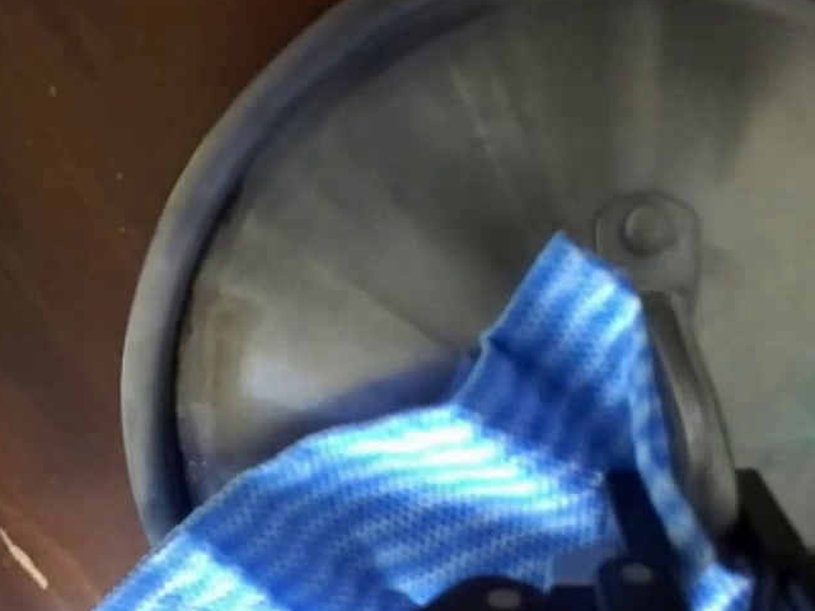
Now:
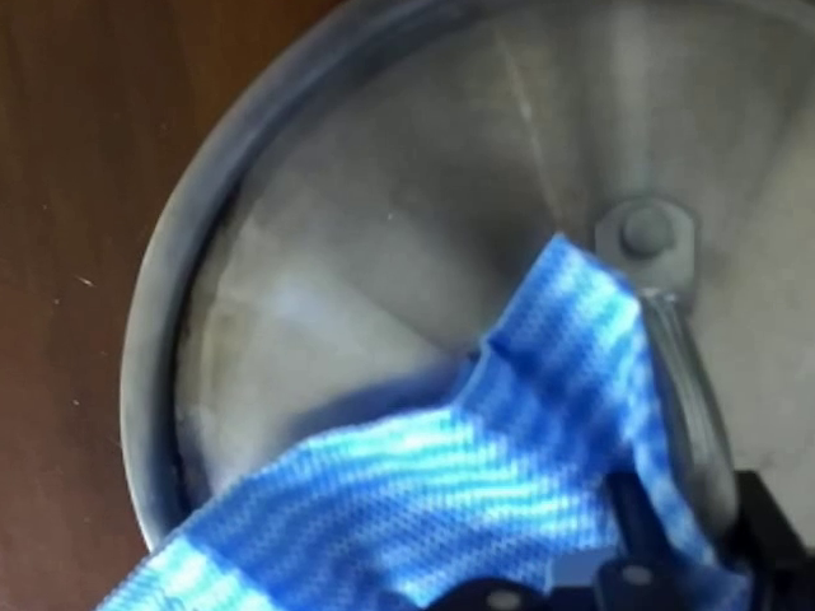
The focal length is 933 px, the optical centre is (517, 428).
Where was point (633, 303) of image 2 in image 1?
moved
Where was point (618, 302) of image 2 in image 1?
moved
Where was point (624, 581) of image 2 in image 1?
on the gripper
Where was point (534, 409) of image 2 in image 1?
moved
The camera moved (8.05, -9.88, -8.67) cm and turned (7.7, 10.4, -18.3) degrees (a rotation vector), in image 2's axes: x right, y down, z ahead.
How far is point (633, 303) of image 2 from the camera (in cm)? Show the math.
In image 1: it moved, so can't triangulate
Depth ≈ 17.0 cm
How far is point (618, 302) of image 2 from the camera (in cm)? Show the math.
In image 1: it moved, so can't triangulate
Depth ≈ 17.1 cm
